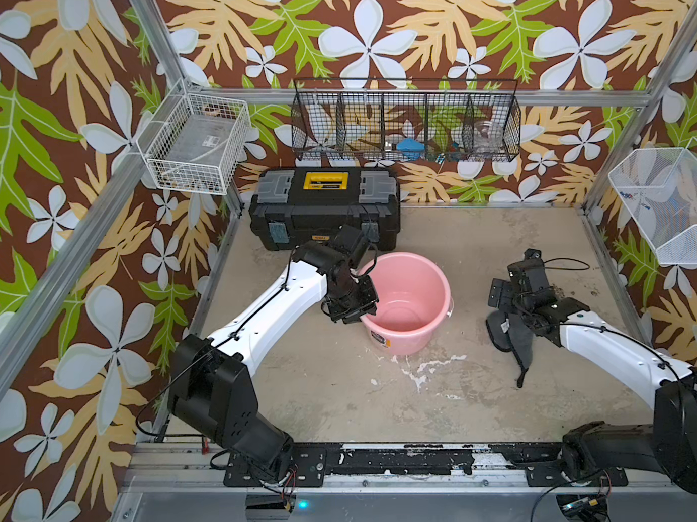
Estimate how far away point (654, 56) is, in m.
0.89
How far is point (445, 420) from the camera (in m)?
0.82
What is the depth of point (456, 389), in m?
0.86
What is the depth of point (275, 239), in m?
1.03
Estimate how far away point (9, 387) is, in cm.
48.3
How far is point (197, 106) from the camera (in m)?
0.94
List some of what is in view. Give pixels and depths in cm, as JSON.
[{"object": "black yellow toolbox", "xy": [295, 209], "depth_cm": 98.3}, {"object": "black wire basket", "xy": [384, 117], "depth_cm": 99.0}, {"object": "blue item in basket", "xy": [411, 148], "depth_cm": 96.2}]
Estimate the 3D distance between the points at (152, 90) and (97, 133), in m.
0.21
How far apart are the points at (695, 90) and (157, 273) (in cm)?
129.6
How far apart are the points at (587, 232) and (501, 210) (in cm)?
28.4
